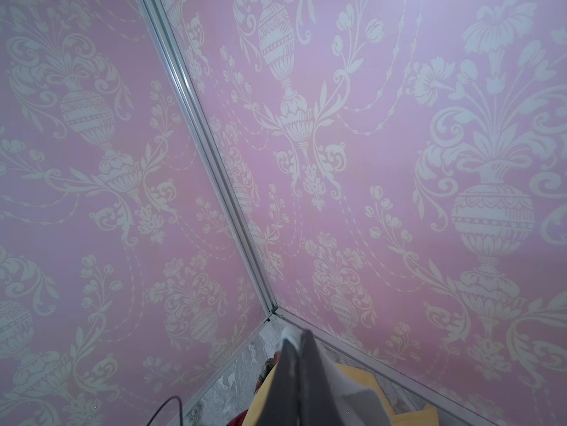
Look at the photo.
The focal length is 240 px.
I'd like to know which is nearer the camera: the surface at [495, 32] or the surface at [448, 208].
surface at [495, 32]
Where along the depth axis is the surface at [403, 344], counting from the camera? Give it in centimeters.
49.8
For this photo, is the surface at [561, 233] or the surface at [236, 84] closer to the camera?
surface at [561, 233]
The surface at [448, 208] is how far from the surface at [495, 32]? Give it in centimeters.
18.6
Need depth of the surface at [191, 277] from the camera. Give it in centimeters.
67.8
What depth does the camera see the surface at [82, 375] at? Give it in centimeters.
53.6
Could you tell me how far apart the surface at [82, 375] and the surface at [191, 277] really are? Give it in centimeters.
27.3
